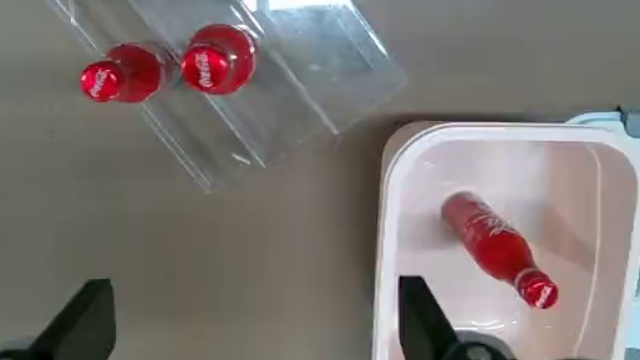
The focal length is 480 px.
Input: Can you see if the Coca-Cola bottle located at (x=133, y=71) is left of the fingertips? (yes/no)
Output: Yes
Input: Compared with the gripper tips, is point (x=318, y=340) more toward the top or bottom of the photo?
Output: Point (x=318, y=340) is nearer the bottom of the photo than the gripper tips.
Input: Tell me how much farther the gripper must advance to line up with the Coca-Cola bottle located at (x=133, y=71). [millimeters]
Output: 214 mm from the fingertips.
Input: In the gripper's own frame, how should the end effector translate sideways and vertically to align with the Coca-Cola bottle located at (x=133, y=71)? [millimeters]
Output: Shift 107 mm left and 60 mm up.
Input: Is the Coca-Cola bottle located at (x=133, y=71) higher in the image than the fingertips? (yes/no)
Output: Yes.
